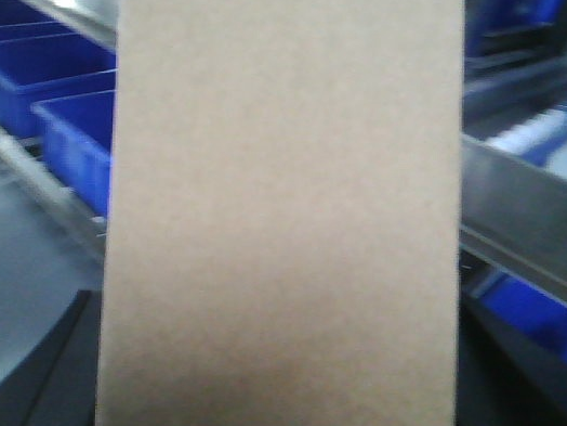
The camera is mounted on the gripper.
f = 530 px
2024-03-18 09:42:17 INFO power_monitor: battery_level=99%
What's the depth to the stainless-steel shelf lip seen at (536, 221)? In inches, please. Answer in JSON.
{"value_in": 18.5}
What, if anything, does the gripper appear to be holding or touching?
The gripper appears to be holding a plain tan object that resembles a cardboard box.
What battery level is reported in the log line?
The reported battery level is 99%.
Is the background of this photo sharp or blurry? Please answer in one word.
Blurry.
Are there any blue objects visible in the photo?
Yes, there are blue objects visible in the background.
